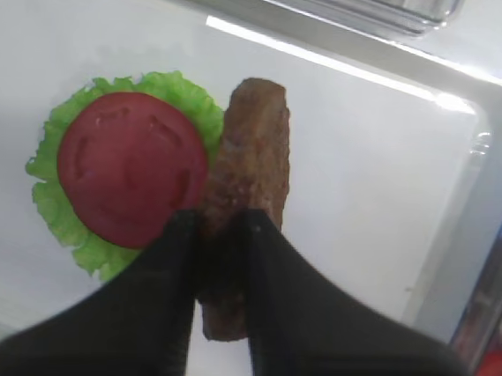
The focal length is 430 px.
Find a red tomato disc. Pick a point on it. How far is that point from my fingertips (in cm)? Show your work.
Where the fingertips would meet: at (221, 272), depth ≈ 11.9 cm
Red tomato disc: at (132, 165), depth ≈ 23.4 cm
Ahead = object depth − fingertip depth = 23.4 − 11.9 = 11.5 cm
Right of the fingertips ≈ -4.8 cm
Down from the fingertips ≈ -2.7 cm
Total distance = √(ahead² + right² + down²) = √(11.5² + (-4.8)² + (-2.7)²) = 12.8 cm
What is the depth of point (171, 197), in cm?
23.3
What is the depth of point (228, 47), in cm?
25.1
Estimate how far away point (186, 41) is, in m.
0.253
